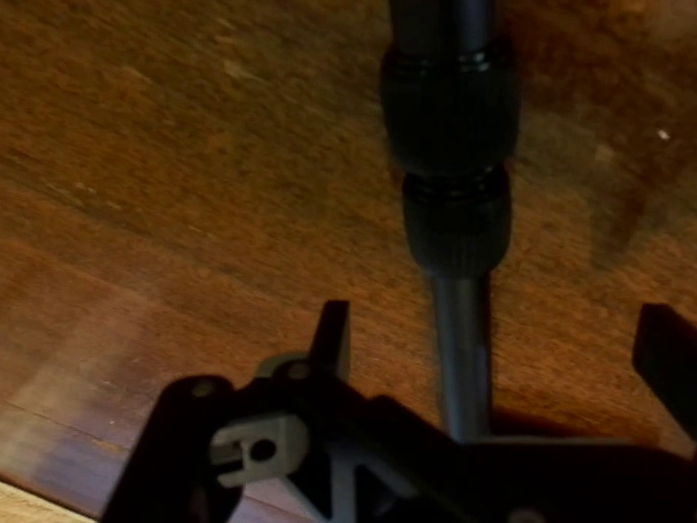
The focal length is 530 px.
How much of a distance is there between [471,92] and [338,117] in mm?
54

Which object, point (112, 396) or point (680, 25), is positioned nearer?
point (680, 25)

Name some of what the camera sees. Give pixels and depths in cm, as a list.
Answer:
- black pole [458,222]: 14.2 cm

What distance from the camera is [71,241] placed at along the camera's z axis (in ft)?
0.772

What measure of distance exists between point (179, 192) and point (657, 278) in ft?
0.562

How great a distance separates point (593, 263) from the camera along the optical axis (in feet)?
0.573

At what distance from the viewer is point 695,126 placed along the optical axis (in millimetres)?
138

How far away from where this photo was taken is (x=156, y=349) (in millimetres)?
274

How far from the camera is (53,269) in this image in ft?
0.825

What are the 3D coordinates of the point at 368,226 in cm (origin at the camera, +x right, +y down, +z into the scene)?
(0.7, -1.3, 18.9)

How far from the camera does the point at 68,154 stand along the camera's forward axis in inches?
8.02

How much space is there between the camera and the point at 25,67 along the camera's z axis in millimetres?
184

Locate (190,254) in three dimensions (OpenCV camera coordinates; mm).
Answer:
(-64, -3, 222)

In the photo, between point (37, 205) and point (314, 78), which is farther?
point (37, 205)

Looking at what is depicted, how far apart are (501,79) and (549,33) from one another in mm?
26

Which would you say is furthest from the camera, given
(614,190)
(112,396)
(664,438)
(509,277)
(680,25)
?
(112,396)

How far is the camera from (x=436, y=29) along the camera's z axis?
0.380ft
